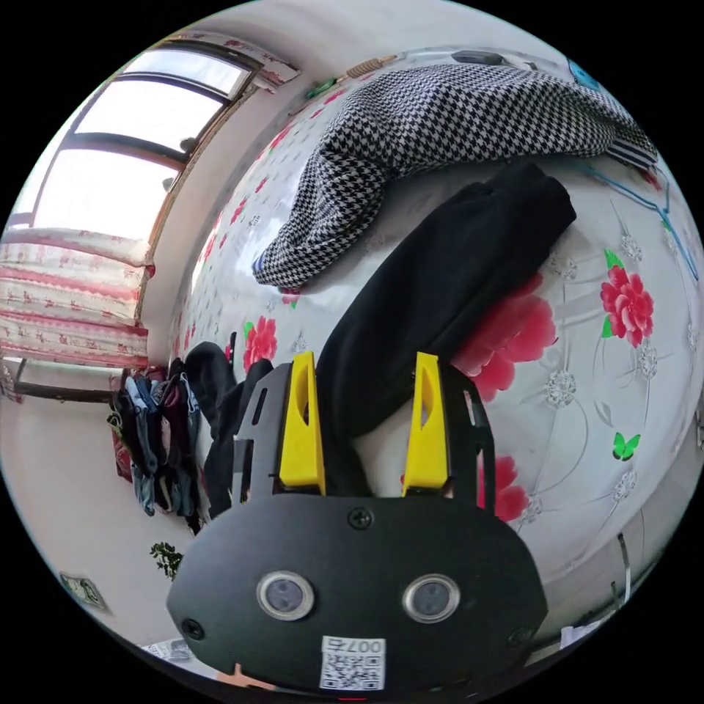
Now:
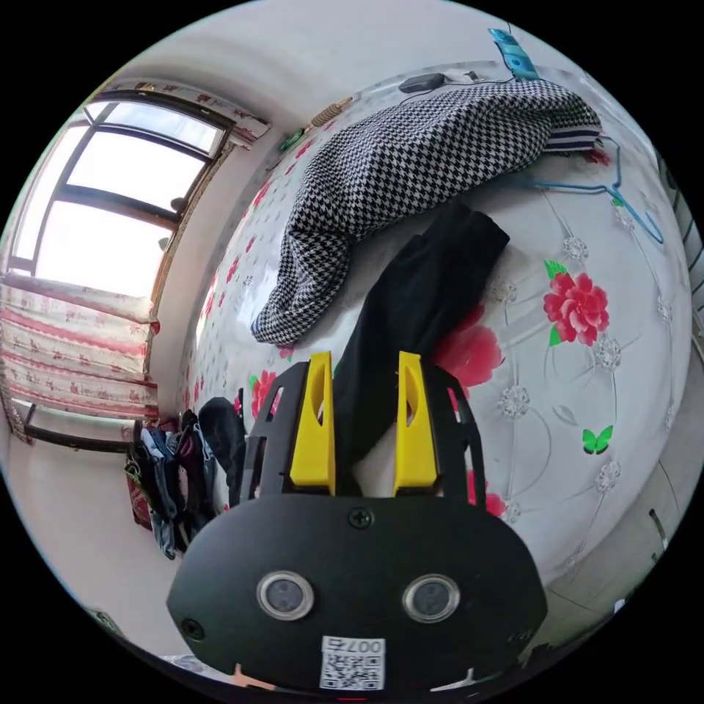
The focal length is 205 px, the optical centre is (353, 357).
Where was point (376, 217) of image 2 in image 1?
[429, 153]
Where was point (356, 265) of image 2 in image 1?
[390, 205]
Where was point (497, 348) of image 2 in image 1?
[552, 325]
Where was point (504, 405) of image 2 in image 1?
[550, 390]
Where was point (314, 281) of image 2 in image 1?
[340, 213]
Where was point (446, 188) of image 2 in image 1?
[513, 145]
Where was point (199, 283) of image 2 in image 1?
[200, 226]
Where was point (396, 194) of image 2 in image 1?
[456, 135]
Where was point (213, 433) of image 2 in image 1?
[199, 381]
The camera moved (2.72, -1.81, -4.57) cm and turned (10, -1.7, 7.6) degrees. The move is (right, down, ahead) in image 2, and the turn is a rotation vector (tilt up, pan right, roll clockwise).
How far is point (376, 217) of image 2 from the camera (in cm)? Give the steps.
Match in image 1: (429, 153)
Lens distortion: too large to triangulate
Depth by eye: about 21.4 cm
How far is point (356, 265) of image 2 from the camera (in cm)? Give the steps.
Match in image 1: (390, 205)
Lens distortion: too large to triangulate
Depth by eye: about 29.8 cm
